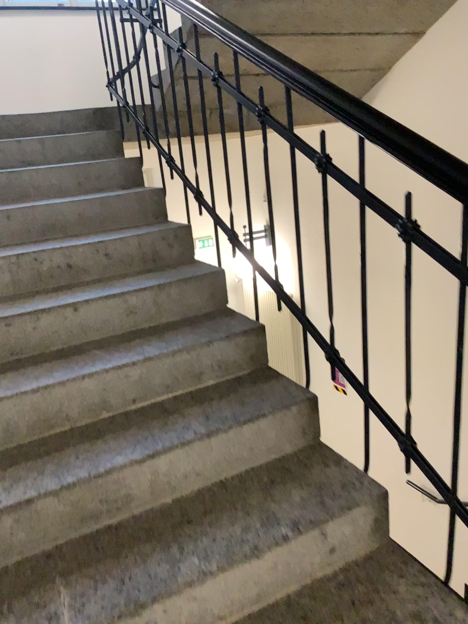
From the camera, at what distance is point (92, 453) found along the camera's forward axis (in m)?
1.39

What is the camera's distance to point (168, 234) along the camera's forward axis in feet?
7.25

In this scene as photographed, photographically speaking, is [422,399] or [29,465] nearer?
[29,465]

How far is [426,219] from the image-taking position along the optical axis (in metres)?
3.44

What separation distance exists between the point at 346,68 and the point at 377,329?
6.61 feet

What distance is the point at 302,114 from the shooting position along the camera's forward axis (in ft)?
13.1

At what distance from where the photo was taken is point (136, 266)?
7.01 ft

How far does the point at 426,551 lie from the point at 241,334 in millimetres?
3029

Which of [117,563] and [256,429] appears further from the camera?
[256,429]

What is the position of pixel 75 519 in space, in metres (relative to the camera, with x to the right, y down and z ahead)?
(-0.39, 0.53, 1.30)

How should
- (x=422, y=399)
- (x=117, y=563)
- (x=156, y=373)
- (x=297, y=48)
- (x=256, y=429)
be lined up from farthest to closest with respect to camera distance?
(x=422, y=399)
(x=297, y=48)
(x=156, y=373)
(x=256, y=429)
(x=117, y=563)

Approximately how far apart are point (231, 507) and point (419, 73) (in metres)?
3.01

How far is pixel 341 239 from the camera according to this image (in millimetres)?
4574

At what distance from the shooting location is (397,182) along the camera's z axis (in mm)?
3793

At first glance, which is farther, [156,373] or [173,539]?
[156,373]

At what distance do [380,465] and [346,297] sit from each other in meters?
1.48

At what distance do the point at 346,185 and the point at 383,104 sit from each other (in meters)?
2.67

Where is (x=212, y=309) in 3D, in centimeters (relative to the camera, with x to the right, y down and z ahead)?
(-8, 2, 202)

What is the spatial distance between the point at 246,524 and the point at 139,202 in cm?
161

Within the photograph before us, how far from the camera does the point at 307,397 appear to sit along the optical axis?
5.23ft

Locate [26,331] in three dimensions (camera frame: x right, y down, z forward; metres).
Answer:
(-0.68, 0.09, 1.73)

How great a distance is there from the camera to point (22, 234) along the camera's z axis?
2.19 m

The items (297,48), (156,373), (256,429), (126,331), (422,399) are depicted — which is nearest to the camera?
(256,429)
